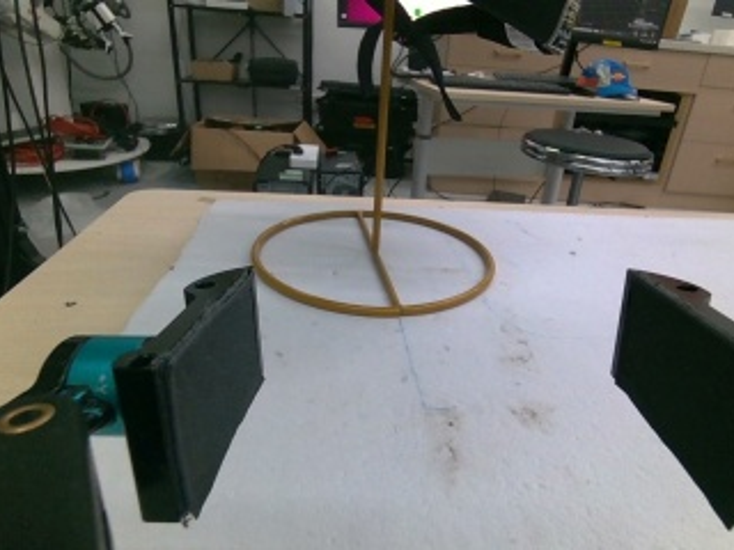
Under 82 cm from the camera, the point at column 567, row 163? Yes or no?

No.

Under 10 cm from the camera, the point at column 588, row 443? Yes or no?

No.

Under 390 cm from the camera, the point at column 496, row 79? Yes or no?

Yes.

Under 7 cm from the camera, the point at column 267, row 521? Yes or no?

No.

